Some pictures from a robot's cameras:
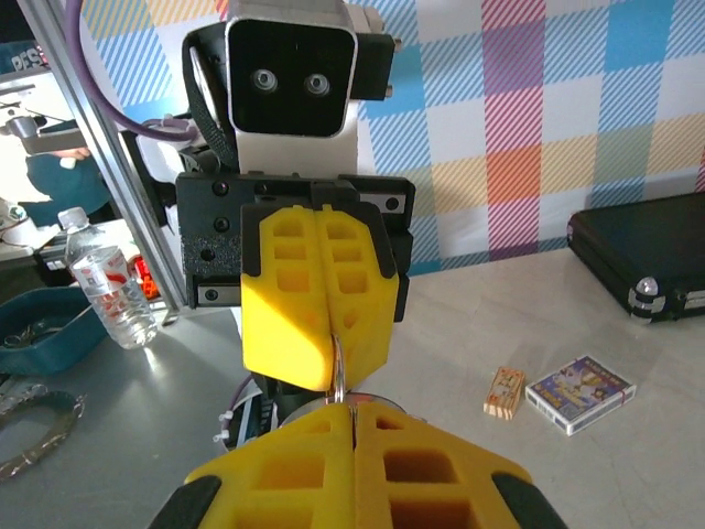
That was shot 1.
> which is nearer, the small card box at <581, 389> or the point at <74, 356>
The small card box at <581, 389>
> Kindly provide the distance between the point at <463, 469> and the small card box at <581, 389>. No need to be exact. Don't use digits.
Forty-five centimetres
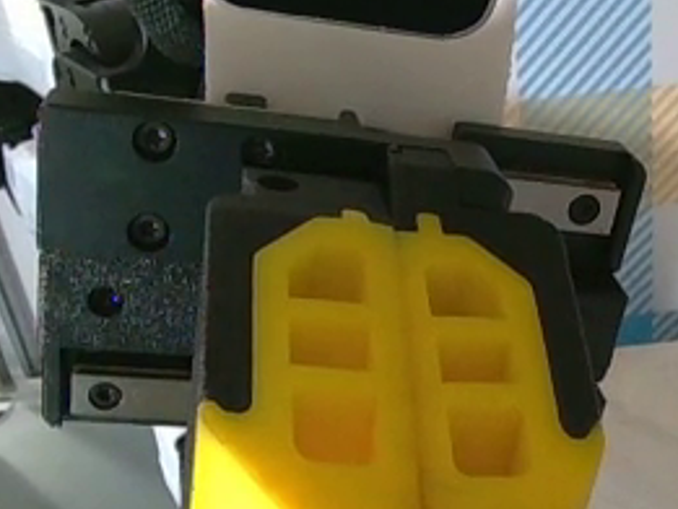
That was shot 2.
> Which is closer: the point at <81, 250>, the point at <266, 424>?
The point at <266, 424>
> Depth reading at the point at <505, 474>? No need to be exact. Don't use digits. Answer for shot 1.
Six centimetres
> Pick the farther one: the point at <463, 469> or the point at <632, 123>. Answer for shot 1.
The point at <632, 123>
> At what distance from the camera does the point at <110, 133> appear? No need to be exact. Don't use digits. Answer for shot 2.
Fifteen centimetres
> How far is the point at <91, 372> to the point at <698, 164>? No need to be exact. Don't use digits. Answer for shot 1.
One hundred two centimetres
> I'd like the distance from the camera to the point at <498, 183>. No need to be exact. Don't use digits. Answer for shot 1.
Seventy centimetres
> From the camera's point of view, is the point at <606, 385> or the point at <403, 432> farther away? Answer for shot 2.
The point at <606, 385>
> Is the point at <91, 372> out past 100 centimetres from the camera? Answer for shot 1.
No
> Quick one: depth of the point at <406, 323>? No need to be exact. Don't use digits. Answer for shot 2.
Thirteen centimetres
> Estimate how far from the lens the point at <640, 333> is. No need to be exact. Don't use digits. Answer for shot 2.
Seventy-four centimetres
